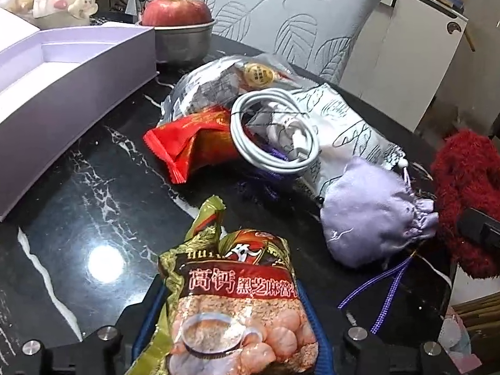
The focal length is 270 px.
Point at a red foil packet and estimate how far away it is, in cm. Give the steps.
Pixel: (198, 140)
Edges: (160, 158), (230, 131)
Apparent size = √((230 - 160)² + (158 - 131)²) = 75 px
Real size ≈ 4.5 cm
Depth = focal length · real size / apparent size = 270 · 4.5 / 75 = 16.2 cm
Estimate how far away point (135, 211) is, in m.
0.157
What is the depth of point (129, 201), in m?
0.161
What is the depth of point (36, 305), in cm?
11.4
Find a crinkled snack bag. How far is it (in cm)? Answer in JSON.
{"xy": [234, 328], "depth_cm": 7.6}
